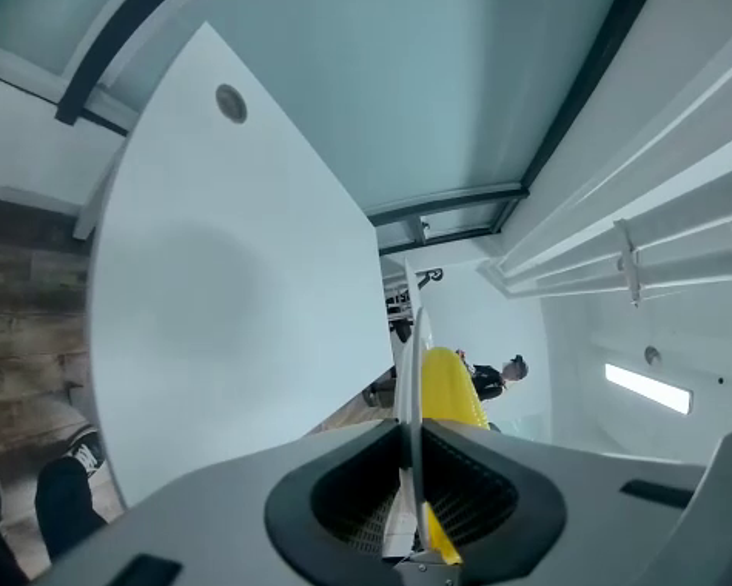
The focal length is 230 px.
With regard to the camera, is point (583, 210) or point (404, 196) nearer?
point (583, 210)

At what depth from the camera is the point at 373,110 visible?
82.6cm

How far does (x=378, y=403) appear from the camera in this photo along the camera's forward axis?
2.322m

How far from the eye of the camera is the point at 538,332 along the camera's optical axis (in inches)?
109.17

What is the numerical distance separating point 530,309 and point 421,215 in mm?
2403

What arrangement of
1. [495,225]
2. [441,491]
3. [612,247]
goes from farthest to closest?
[495,225]
[612,247]
[441,491]

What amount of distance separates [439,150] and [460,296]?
2349mm

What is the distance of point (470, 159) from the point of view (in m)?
1.171

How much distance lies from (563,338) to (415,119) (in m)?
3.541

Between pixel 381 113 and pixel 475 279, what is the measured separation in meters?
2.702

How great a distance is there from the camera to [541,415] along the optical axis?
8.924ft

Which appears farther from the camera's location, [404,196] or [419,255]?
[419,255]

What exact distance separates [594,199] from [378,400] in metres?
2.483

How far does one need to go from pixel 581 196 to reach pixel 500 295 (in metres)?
2.269

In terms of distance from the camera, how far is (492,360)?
295.2 centimetres

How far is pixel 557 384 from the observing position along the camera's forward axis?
265.2 centimetres

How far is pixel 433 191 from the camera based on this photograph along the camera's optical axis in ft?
5.063

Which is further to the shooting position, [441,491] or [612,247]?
[612,247]

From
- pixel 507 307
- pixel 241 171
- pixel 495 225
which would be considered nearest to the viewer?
pixel 241 171

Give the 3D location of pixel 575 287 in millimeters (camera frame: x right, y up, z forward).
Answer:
(1541, 67, 1305)

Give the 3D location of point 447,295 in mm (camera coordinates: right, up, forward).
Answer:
(1143, -24, 3130)

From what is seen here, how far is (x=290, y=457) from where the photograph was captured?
0.070 m

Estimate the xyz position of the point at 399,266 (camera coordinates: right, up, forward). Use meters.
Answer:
(0.379, 0.310, 2.616)
